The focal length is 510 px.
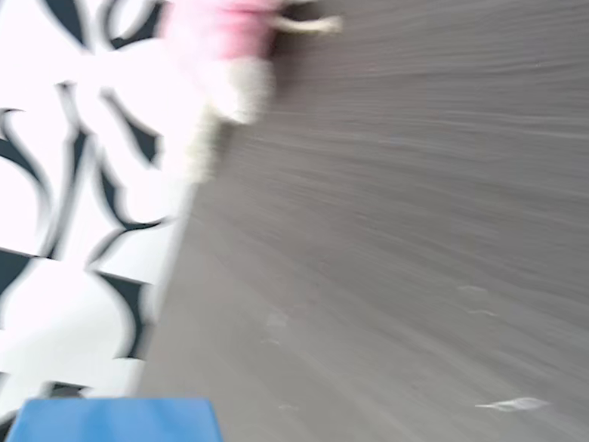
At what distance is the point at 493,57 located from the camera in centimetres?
34.5

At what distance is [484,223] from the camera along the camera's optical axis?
31.9 centimetres

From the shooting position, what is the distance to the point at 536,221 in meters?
0.298

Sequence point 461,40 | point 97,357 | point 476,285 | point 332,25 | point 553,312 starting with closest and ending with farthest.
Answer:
point 553,312
point 476,285
point 461,40
point 332,25
point 97,357

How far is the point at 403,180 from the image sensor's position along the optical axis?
374 mm

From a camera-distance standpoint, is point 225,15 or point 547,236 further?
point 225,15

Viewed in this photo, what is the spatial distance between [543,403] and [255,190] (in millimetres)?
315

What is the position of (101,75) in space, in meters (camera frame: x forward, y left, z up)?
(0.593, 0.233, 0.166)

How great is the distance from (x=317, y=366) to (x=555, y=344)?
162mm

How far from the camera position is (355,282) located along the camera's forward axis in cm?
38.5

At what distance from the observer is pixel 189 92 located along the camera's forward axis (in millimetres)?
545

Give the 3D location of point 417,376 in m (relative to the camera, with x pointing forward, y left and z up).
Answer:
(0.324, -0.067, -0.086)

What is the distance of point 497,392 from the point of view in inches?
11.28

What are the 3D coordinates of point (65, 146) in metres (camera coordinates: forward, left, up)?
(0.587, 0.281, 0.089)

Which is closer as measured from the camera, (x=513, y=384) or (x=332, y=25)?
(x=513, y=384)

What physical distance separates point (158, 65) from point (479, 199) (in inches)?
17.13

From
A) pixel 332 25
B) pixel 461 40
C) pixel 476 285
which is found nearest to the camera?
pixel 476 285

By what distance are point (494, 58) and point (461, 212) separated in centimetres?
8.4

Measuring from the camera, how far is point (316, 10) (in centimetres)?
50.9

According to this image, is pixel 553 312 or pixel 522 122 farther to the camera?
pixel 522 122

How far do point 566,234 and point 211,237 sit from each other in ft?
1.198

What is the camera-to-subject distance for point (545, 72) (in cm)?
31.7

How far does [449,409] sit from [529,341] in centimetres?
5.3
